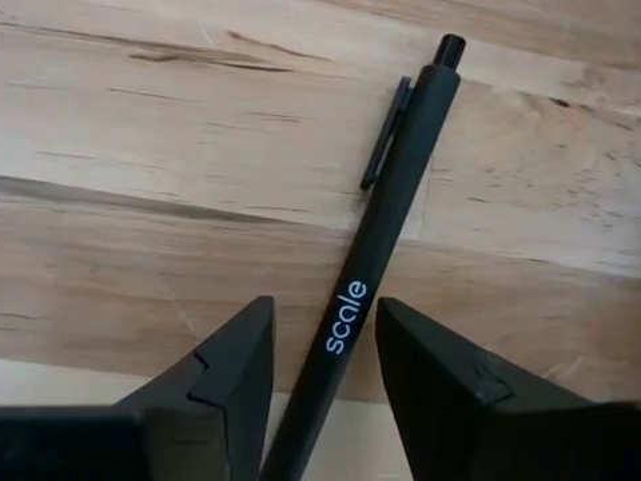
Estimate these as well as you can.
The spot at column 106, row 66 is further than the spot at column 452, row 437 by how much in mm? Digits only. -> 27
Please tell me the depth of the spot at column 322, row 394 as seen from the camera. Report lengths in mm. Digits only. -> 105
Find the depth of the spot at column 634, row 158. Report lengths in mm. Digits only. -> 123
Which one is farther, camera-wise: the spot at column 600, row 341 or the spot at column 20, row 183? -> spot at column 600, row 341
